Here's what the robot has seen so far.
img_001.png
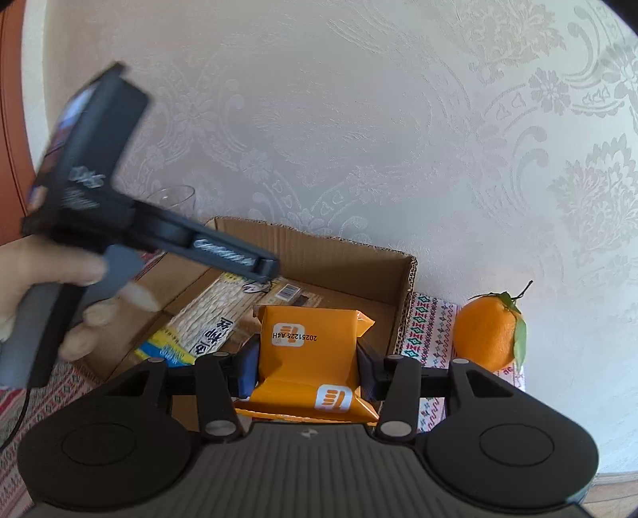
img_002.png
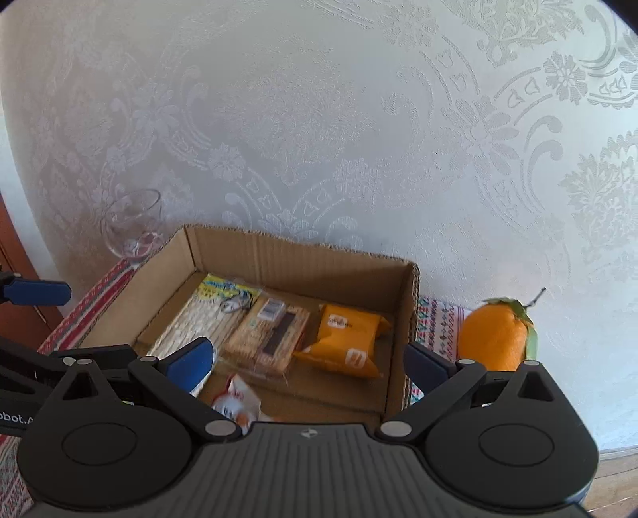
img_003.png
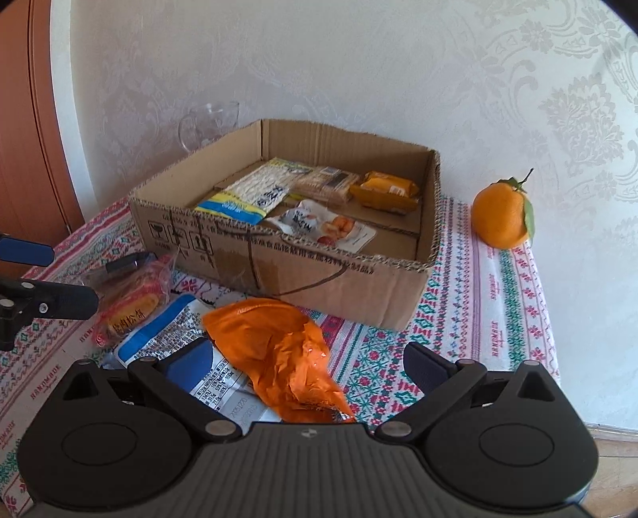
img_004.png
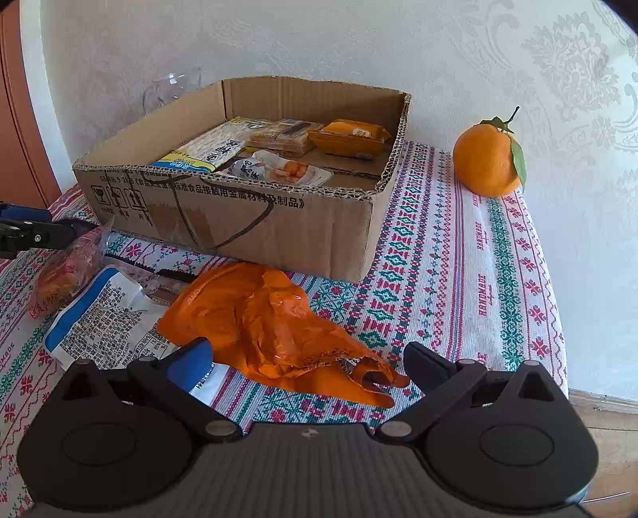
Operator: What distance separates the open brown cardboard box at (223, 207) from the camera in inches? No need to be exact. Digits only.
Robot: 6
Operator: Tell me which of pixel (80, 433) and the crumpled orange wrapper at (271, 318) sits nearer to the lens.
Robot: pixel (80, 433)
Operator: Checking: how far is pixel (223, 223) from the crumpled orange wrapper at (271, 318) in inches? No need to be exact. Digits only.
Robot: 3
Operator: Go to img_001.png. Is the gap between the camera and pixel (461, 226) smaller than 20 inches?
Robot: Yep
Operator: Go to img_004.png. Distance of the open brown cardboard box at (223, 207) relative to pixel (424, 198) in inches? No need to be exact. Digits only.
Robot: 8
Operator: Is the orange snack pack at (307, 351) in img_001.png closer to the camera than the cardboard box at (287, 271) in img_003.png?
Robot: Yep
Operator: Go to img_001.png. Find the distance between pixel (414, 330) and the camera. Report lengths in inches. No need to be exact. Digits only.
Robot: 13
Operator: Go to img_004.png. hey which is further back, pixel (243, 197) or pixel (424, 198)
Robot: pixel (424, 198)
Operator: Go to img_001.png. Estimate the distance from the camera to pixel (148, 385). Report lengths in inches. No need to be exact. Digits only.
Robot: 3
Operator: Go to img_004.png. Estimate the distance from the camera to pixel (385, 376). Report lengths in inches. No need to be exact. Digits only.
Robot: 5
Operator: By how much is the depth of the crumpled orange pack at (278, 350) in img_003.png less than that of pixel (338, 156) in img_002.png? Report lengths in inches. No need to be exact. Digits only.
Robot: 4
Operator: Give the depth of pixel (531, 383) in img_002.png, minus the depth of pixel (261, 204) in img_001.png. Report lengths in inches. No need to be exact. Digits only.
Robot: -13
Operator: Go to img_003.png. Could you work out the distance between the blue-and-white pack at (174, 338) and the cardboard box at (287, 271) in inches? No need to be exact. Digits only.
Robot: 3
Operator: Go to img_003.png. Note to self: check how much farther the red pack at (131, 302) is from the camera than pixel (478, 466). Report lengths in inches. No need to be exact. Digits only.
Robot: 5
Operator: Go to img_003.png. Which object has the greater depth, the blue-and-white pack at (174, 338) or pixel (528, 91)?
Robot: pixel (528, 91)
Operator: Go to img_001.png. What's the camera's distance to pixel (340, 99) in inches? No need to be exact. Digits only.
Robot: 11
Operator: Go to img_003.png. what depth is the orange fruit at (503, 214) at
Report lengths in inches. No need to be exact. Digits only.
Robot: 11
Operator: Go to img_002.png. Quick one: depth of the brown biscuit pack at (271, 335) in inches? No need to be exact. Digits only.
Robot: 10
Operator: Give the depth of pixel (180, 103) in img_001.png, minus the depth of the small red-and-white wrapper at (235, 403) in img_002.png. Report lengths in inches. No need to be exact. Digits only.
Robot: 5
